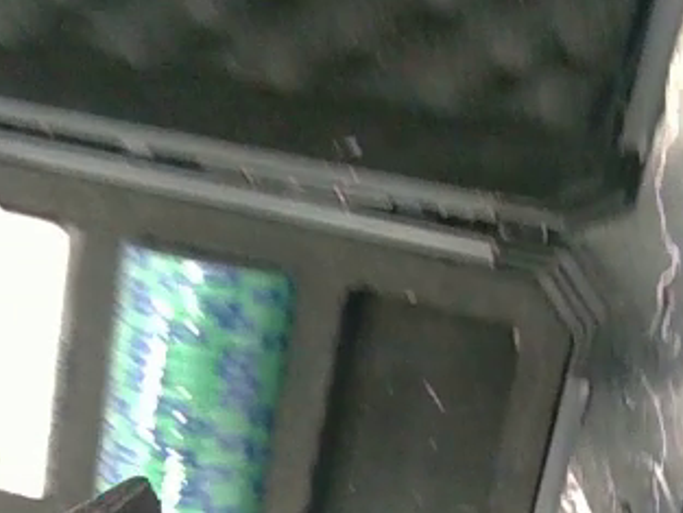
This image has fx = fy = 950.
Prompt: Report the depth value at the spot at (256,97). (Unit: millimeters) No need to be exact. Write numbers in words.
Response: two hundred ten millimetres

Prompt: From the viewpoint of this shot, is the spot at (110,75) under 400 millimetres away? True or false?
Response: true

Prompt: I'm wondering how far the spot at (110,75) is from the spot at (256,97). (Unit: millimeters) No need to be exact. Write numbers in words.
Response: thirty-four millimetres

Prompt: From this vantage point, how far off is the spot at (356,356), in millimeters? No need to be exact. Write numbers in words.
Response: two hundred thirty-three millimetres

